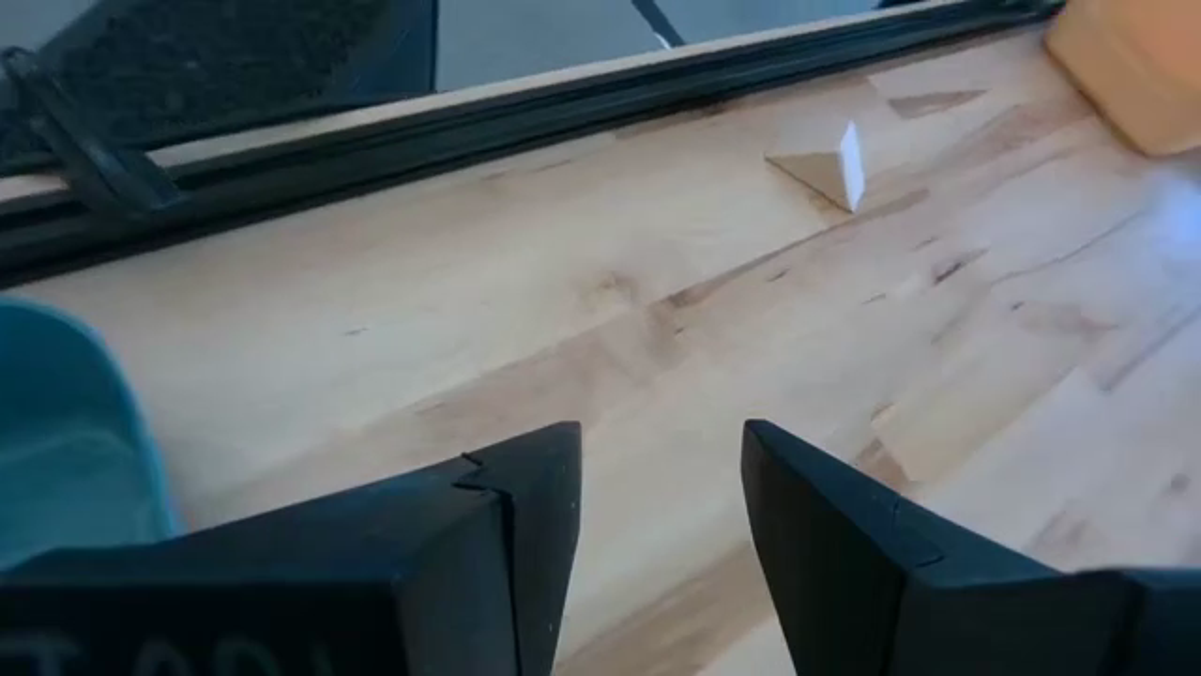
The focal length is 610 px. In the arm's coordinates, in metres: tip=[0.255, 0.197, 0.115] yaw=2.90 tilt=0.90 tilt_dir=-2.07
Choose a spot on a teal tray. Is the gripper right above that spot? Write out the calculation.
Teal tray: at (57, 451)
Spot straight below the gripper: (532, 563)
Offset right in the image ≈ -0.150 m
Offset up in the image ≈ 0.026 m
Image right, in the arm's axes = (cos(yaw), sin(yaw)) = (cos(2.90), sin(2.90)) = (-0.971, 0.239)
Image up, in the arm's axes = (-sin(yaw), cos(yaw)) = (-0.239, -0.971)
Move = offset right * image right + offset up * image up = -0.150 * (-0.971, 0.239) + 0.026 * (-0.239, -0.971) = (0.139, -0.061) m
New position = tip + move = (0.255, 0.197) + (0.139, -0.061) = (0.394, 0.136) m
Length of the move = sqrt(0.139^2 + (-0.061)^2) = 0.152 m
Lined up (within 0.02 m)? 0.152 >= 0.02, so no
